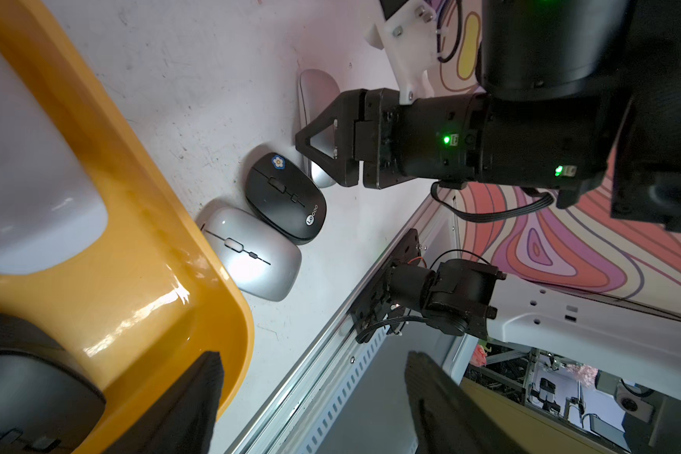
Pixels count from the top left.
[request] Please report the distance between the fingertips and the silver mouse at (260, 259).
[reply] 13.2 centimeters
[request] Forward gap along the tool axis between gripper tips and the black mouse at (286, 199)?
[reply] 15.1 centimeters
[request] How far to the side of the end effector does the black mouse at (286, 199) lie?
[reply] left: 2.2 centimeters
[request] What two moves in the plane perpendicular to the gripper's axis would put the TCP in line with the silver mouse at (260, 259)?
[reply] left: 4.3 centimeters, down: 3.8 centimeters
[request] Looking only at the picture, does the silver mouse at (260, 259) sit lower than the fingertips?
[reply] no
